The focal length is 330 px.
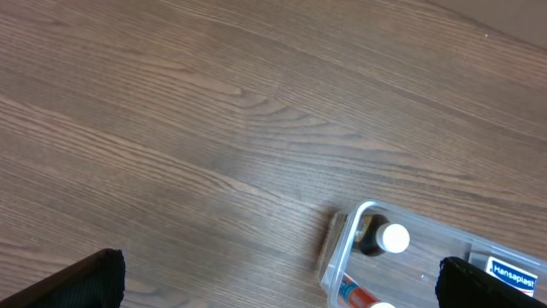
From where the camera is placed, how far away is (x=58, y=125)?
42.9cm

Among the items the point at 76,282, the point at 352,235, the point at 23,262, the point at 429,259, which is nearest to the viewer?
the point at 76,282

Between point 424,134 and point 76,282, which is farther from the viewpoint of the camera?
point 424,134

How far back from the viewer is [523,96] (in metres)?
0.526

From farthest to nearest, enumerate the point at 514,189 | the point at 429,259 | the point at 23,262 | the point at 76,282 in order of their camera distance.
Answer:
1. the point at 514,189
2. the point at 429,259
3. the point at 23,262
4. the point at 76,282

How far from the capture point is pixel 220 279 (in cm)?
42.6

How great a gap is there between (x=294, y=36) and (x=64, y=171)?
36.5 centimetres

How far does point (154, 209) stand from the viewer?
1.404 ft

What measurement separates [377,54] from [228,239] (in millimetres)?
355

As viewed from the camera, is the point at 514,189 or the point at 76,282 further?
the point at 514,189

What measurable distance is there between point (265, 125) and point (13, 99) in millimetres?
330

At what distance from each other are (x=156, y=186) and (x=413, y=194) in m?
0.361

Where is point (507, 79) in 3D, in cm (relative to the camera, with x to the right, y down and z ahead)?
(38.5, -12.3, 52.7)

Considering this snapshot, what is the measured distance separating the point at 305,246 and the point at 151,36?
363mm

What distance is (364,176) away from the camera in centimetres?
47.1

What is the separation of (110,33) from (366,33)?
377 mm

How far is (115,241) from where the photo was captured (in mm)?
416

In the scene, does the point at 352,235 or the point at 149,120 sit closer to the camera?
the point at 352,235

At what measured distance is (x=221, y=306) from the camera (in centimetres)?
42.0

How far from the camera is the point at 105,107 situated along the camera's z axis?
0.440m

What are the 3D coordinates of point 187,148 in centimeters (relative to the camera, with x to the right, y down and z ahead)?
(-11.6, -0.7, 44.5)

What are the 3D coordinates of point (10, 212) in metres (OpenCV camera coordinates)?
(-0.324, 0.072, 0.406)

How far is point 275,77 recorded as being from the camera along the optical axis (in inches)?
18.77
